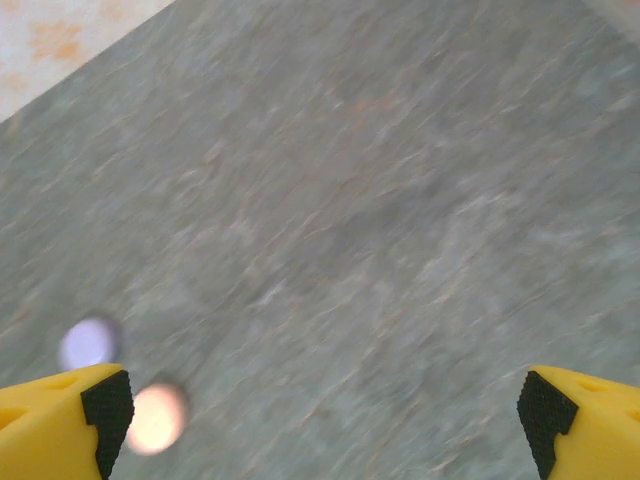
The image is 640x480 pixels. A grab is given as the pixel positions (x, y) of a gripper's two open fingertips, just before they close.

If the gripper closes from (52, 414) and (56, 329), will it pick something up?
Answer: No

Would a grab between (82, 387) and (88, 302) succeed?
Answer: Yes

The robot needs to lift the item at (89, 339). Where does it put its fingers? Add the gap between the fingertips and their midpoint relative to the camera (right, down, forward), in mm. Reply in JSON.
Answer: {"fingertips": [[90, 378], [101, 308]], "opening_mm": 62, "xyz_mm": [-207, 96, 352]}

